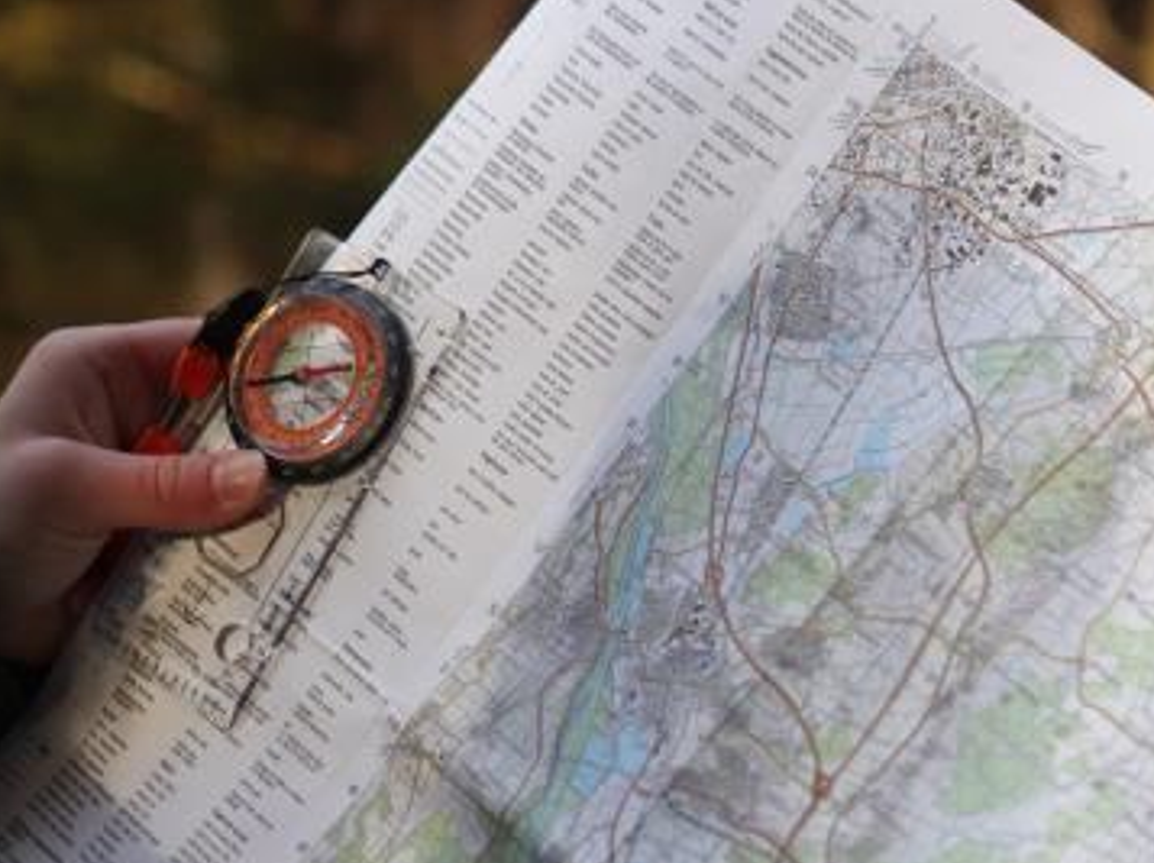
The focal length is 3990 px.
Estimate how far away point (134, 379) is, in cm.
105.2
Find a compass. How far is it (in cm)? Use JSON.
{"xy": [318, 376], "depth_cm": 100.2}
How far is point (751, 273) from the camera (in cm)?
98.5
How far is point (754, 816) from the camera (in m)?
0.942
